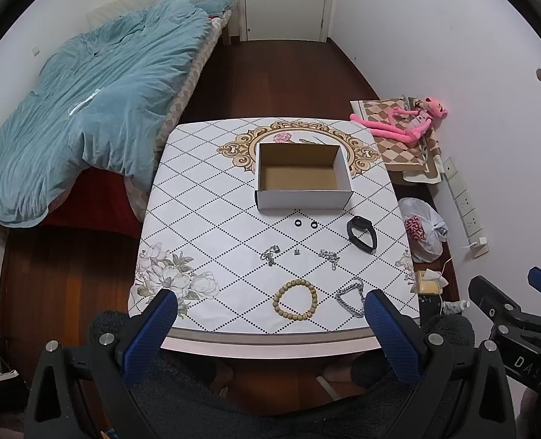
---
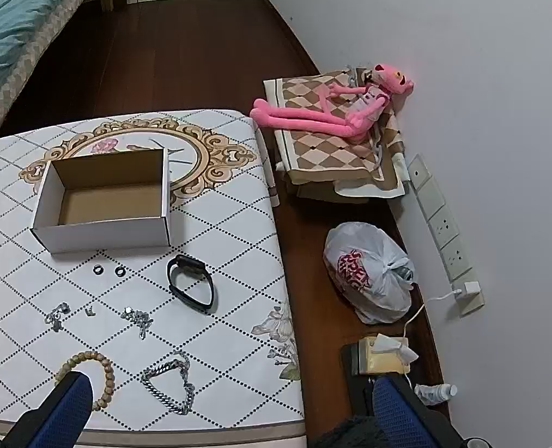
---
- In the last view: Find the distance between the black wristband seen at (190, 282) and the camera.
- 41.6 centimeters from the camera.
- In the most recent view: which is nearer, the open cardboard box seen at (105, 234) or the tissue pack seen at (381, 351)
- The open cardboard box is nearer the lens.
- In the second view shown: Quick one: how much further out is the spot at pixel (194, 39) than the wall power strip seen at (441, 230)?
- Looks like 81.9 centimeters.
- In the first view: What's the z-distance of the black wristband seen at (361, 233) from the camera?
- 43.7 centimeters, roughly.
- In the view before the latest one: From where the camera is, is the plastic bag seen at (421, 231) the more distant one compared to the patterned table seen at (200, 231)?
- Yes
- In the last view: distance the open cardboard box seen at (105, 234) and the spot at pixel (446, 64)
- I get 84.0 centimeters.
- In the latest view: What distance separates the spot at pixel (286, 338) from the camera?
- Depth: 39.9 centimeters.
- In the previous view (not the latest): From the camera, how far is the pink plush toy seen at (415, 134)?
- Roughly 74.7 centimeters.
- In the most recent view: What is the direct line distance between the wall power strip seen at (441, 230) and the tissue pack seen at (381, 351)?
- Roughly 34.9 centimeters.
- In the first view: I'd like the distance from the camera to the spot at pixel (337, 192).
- The camera is 40.1 centimeters from the spot at pixel (337, 192).
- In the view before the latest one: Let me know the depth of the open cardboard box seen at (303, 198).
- The camera is 42.3 centimeters from the open cardboard box seen at (303, 198).
